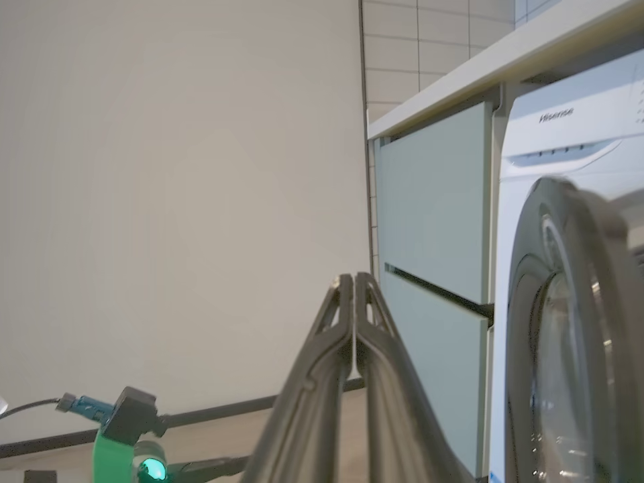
- camera to pixel <283, 206> distance pls
[centimeters] Tell me briefly.
- About 107.5 cm.
- Could you check if pixel <286, 288> is closer to the camera than 71 cm? Reply YES or NO.
- NO
- Please report the distance between the lens and pixel <321, 110>. [centimeters] Tell me briefly.
- About 104.1 cm from the camera.
